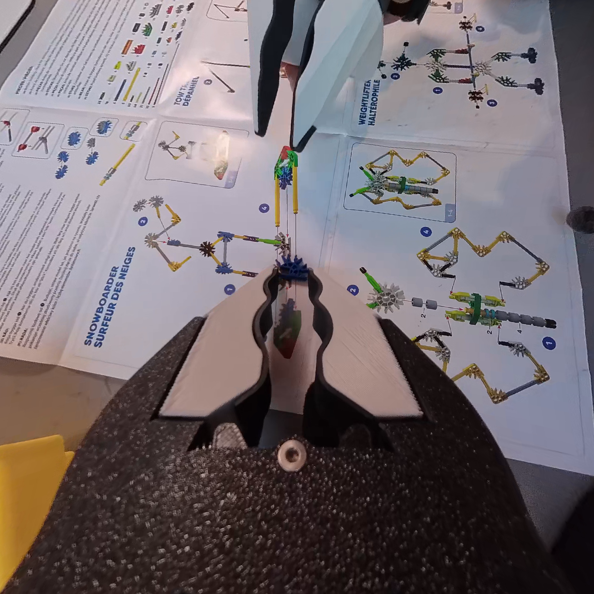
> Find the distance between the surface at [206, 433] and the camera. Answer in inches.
2.4 inches.
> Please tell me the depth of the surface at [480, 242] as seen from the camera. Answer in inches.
6.1 inches.
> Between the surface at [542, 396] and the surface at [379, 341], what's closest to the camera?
The surface at [379, 341].
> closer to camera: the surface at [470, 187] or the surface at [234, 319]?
The surface at [234, 319].
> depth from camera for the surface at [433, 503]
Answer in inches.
1.8 inches.
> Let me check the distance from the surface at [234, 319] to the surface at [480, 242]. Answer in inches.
6.1 inches.
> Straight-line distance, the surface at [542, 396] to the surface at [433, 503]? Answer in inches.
5.2 inches.
